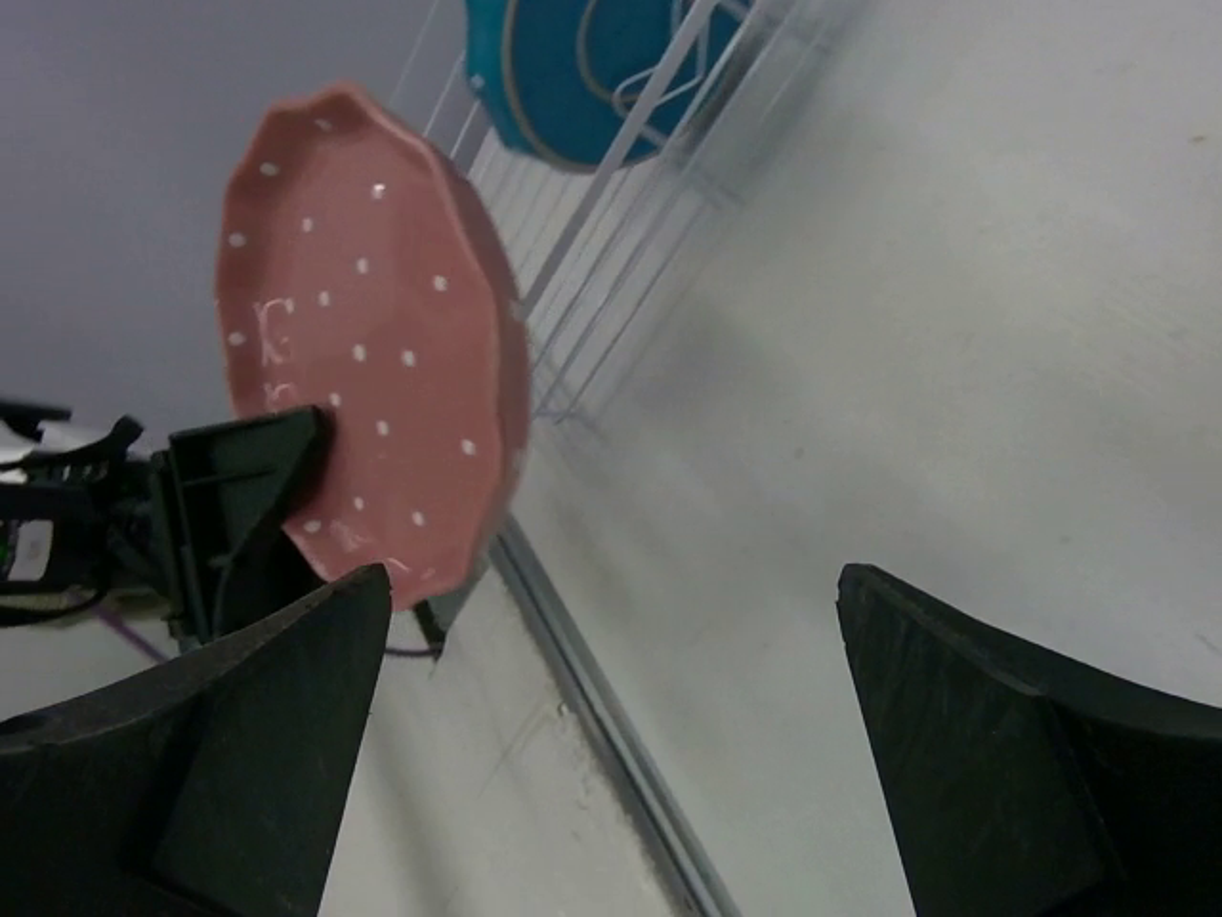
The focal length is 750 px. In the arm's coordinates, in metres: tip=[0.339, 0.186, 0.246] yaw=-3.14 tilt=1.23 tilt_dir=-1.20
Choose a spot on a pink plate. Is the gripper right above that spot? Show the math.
Pink plate: pixel (367, 295)
Where the gripper would land: (1038, 608)
Error right in the image ≈ -0.150 m
Error up in the image ≈ 0.119 m
Image right, in the arm's axes = (cos(yaw), sin(yaw)) = (cos(-3.14), sin(-3.14)) = (-1.000, -0.002)
Image up, in the arm's axes = (-sin(yaw), cos(yaw)) = (0.002, -1.000)
Move = error right * image right + error up * image up = -0.150 * (-1.000, -0.002) + 0.119 * (0.002, -1.000) = (0.150, -0.119) m
Goal = tip + move = (0.339, 0.186) + (0.150, -0.119) = (0.489, 0.067) m
Length of the move = sqrt(0.150^2 + (-0.119)^2) = 0.191 m
Lined up (within 0.02 m)? 0.191 >= 0.02, so no
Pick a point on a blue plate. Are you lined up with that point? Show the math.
Blue plate: pixel (548, 62)
Where the gripper would land: (1038, 608)
Error right in the image ≈ -0.164 m
Error up in the image ≈ 0.296 m
Image right, in the arm's axes = (cos(yaw), sin(yaw)) = (cos(-3.14), sin(-3.14)) = (-1.000, -0.002)
Image up, in the arm's axes = (-sin(yaw), cos(yaw)) = (0.002, -1.000)
Move = error right * image right + error up * image up = -0.164 * (-1.000, -0.002) + 0.296 * (0.002, -1.000) = (0.165, -0.296) m
Goal = tip + move = (0.339, 0.186) + (0.165, -0.296) = (0.504, -0.110) m
Length of the move = sqrt(0.165^2 + (-0.296)^2) = 0.339 m
Lined up (within 0.02 m)? 0.339 >= 0.02, so no
